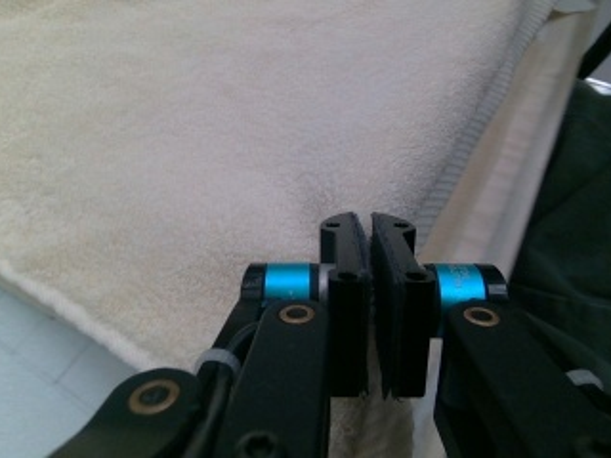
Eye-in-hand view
Query: Camera-to-spot at <251, 195> range? No need to be exact.
Result: 18 cm
Query: The spot at <535, 355> — depth? No need to be exact.
Result: 6 cm
Query: How far does the spot at <407, 281> lie from the point of view of this shot? No need to be exact.
Result: 8 cm
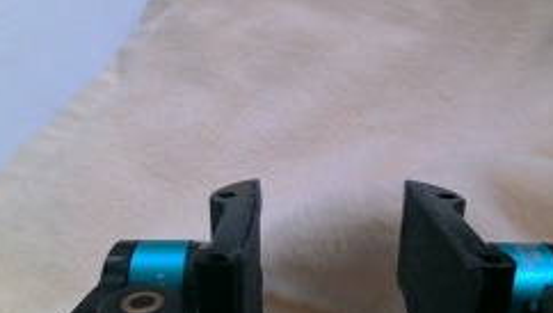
Query: Camera-to-spot at <211, 99> range? No need to be exact.
Result: 25 cm
Query: The spot at <60, 60> — depth? No need to be exact.
Result: 26 cm
Query: How far does the spot at <353, 124> lie from the point of view of this shot? No need to be exact.
Result: 24 cm
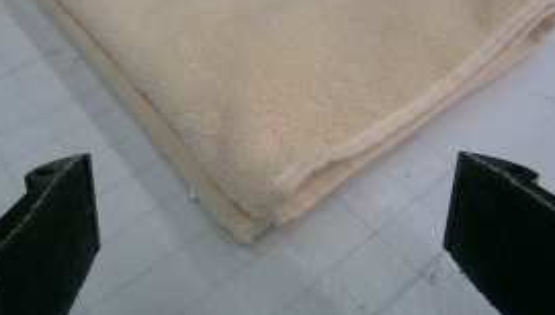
Query: Camera-to-spot at <332, 215> range? No need to be exact.
Result: 17 cm
Query: The spot at <336, 230> — depth? No need to be exact.
Result: 17 cm
Query: How far does the spot at <107, 127> lie from the point of view of this shot? No need to be exact.
Result: 19 cm
